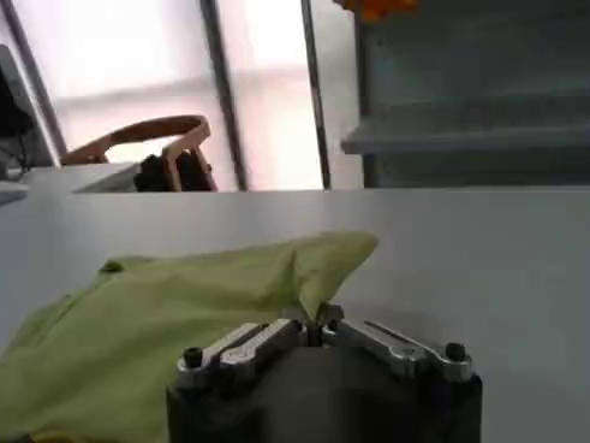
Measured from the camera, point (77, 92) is 216.0 cm away.
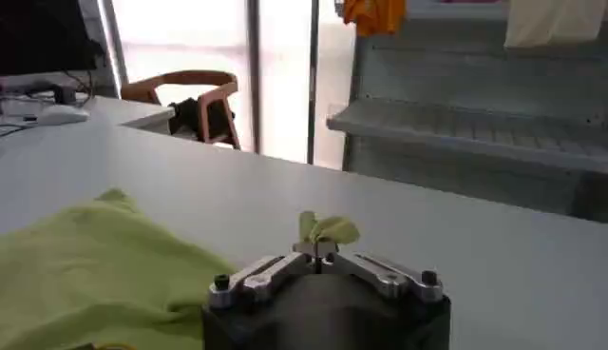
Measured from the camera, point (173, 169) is 56.1 cm away.
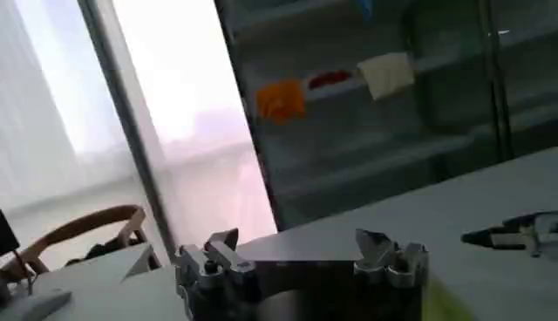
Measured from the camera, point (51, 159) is 166.7 cm away.
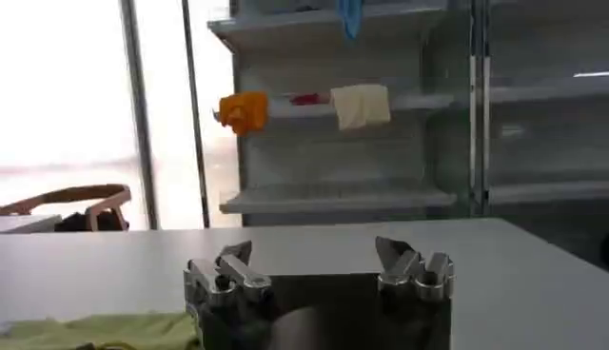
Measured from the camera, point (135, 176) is 195.7 cm away.
